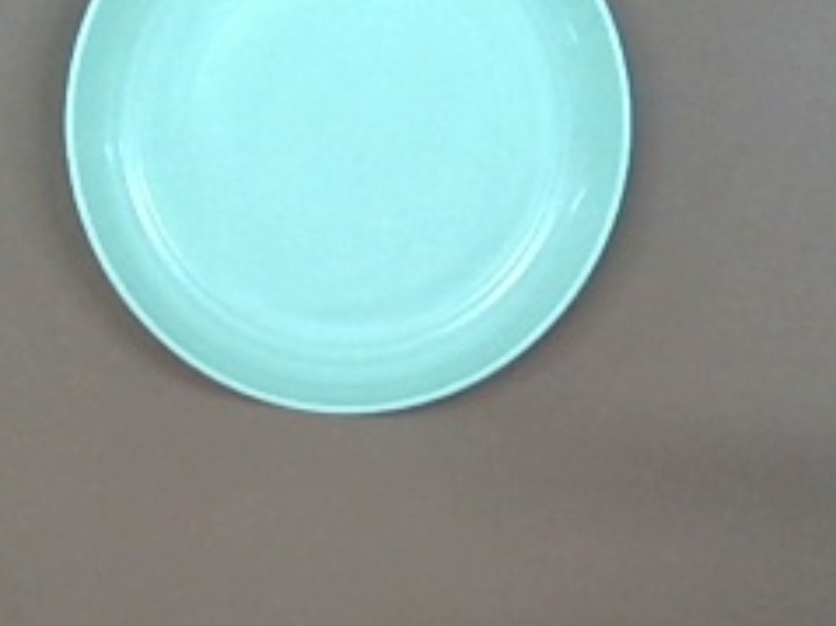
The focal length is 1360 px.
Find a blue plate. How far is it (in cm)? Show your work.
Position in the image: (348, 99)
Edge pixels: (68, 122), (627, 122)
Size in the image = 627 - 68 = 559 px
Real size ~ 19.7 cm
Depth = focal length * real size / size in the image = 1360 * 19.7 / 559 = 47.9 cm
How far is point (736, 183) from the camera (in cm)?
50.7
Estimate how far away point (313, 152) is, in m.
0.50
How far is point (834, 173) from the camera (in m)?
0.51
